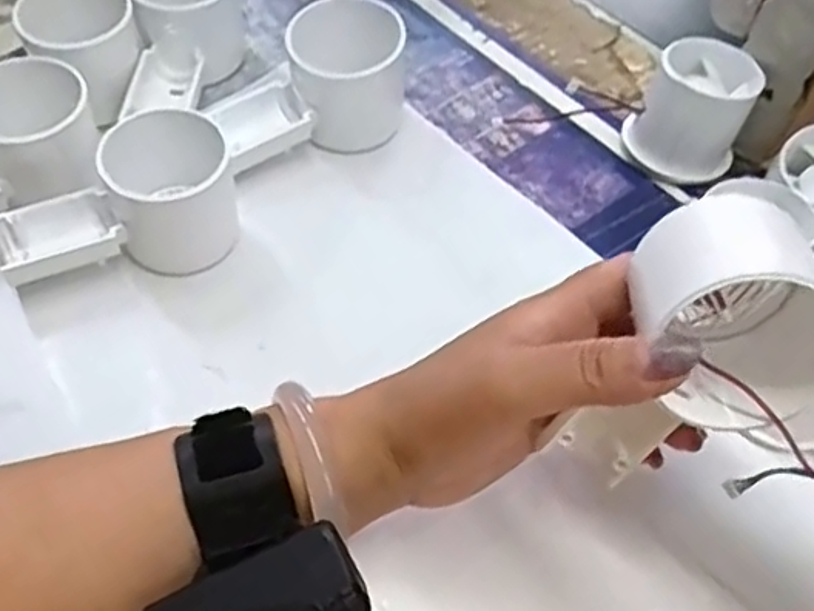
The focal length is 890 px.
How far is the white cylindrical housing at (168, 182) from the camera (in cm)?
41.4
